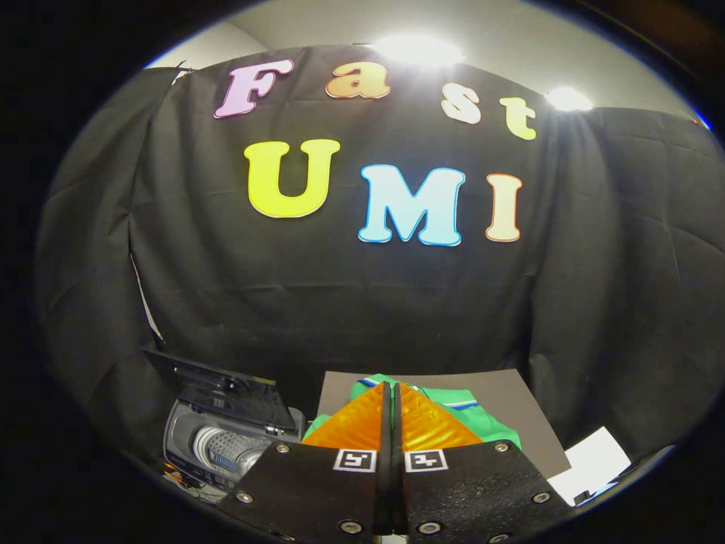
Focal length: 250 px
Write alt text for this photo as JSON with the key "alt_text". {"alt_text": "Fisheye view of a gripper with orange fingers over a green cloth on a grey-brown surface, with colourful letters on a black curtain behind"}
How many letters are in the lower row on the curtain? Three letters
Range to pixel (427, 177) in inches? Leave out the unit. 31
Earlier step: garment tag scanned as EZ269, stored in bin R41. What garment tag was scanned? EZ269
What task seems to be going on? A gripper seems to be about to handle a green piece of cloth or clothing.
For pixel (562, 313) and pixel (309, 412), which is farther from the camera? pixel (309, 412)
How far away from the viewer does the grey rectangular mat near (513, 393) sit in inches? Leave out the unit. 13
